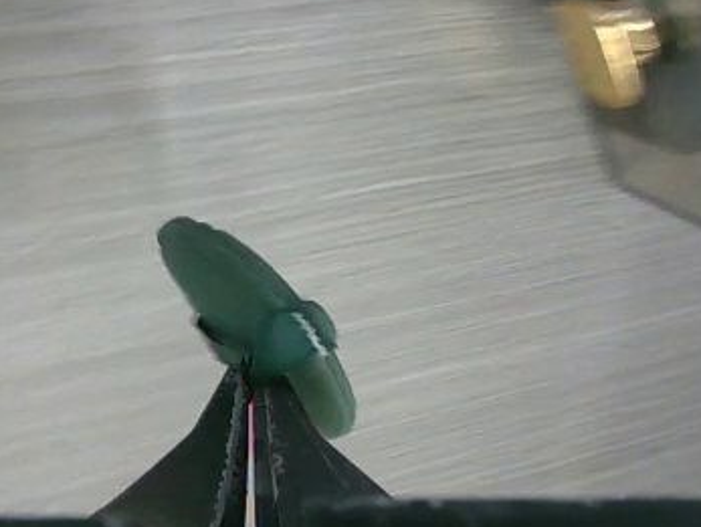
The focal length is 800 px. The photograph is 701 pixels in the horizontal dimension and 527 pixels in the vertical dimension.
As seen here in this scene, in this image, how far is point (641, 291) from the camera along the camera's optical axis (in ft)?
1.19

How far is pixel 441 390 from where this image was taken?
1.096ft

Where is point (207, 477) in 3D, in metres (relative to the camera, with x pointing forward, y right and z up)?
(0.091, -0.017, -0.025)

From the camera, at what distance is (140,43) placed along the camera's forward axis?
0.23 m

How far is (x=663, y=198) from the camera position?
0.33 metres

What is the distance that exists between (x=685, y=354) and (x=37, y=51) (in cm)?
32.0

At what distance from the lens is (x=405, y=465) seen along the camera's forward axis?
1.119 ft

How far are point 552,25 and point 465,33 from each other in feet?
0.12

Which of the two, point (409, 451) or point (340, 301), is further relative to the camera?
point (409, 451)

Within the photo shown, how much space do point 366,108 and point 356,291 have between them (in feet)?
0.22

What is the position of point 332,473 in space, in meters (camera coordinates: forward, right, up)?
(0.094, -0.002, -0.025)

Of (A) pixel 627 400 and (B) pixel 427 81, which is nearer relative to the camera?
(B) pixel 427 81

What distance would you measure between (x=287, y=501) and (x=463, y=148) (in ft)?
0.74

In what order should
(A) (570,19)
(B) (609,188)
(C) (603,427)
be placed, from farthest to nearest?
(C) (603,427) > (B) (609,188) > (A) (570,19)

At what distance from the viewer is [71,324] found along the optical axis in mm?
253

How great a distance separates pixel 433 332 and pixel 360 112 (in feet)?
0.32

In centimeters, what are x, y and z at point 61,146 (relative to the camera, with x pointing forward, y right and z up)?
(23.1, -8.6, 3.5)

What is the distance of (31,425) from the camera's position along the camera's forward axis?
0.850ft

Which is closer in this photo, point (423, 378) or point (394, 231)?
point (394, 231)

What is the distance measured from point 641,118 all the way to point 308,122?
0.377 ft

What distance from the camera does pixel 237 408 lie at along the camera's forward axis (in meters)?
0.12

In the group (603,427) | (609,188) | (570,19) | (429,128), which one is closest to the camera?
(570,19)

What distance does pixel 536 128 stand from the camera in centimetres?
30.4
